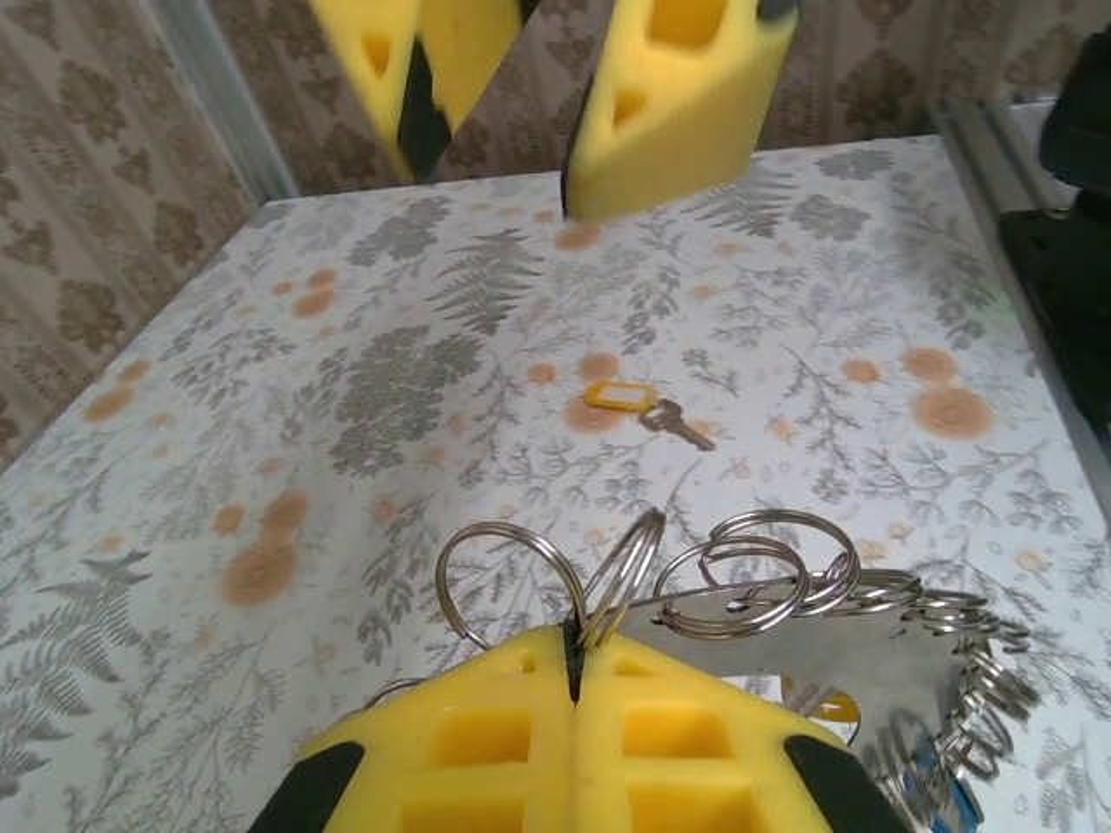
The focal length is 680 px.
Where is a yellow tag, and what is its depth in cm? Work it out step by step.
Position in the image: (608, 394)
Edges: (584, 393), (656, 399)
Span in the image = sqrt((656 - 584)^2 + (399 - 393)^2) = 72 px
True span ≈ 4.7 cm
Distance = focal length * true span / span in the image = 680 * 4.7 / 72 = 44.4 cm
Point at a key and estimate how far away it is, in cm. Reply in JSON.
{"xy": [665, 415], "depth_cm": 41.2}
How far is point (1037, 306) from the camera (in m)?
0.412
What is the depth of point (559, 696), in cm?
7.2
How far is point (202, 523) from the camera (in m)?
0.425
